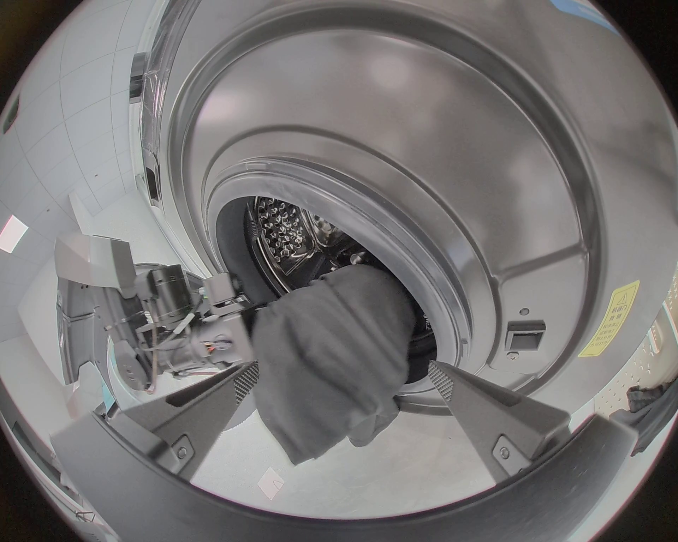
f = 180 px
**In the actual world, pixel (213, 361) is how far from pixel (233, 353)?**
2.6 centimeters

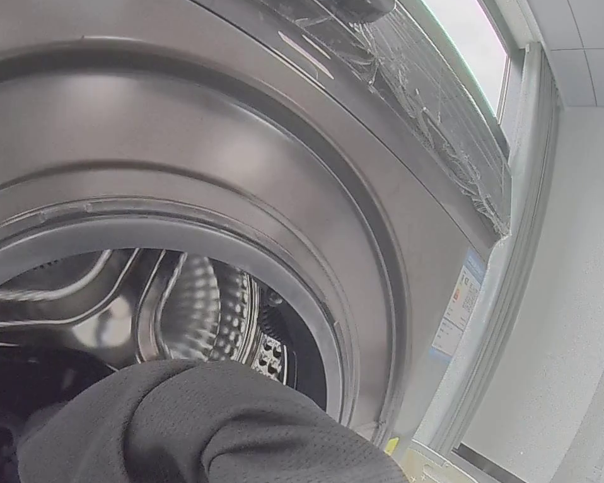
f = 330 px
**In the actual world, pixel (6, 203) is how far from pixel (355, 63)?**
20.0 centimeters

